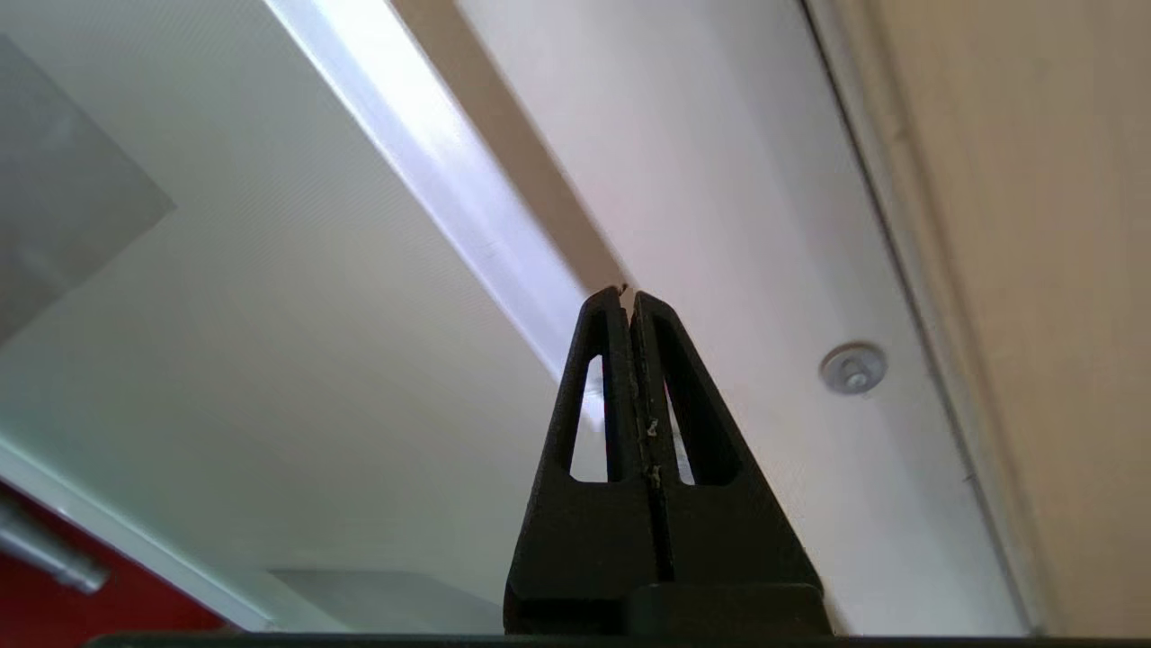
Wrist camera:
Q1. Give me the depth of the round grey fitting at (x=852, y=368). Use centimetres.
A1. Approximately 50 cm.

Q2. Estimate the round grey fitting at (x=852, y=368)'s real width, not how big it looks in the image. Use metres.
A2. Somewhere near 0.06 m.

